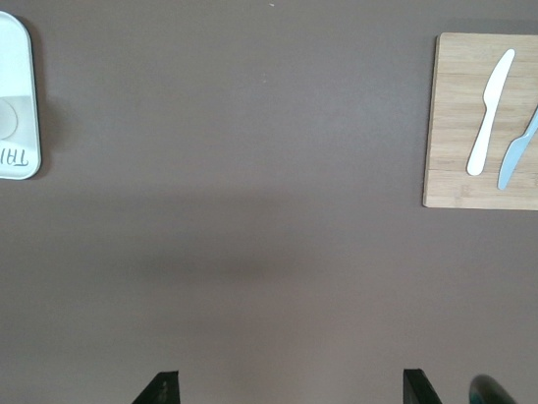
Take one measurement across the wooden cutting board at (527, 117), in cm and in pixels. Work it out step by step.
Real size ~ 24.0 cm
Edge pixels: (525, 208), (530, 35)
Size in pixels = sqrt((530 - 525)**2 + (208 - 35)**2) = 173 px
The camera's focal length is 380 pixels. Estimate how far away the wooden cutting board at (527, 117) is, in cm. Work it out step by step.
Depth = focal length * real size / size in pixels = 380 * 24.0 / 173 = 52.7 cm
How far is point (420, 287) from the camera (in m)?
0.604
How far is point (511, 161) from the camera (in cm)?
55.1
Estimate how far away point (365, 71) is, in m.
0.533
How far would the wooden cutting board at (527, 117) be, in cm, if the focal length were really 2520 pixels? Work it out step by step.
Depth = focal length * real size / size in pixels = 2520 * 24.0 / 173 = 349.6 cm
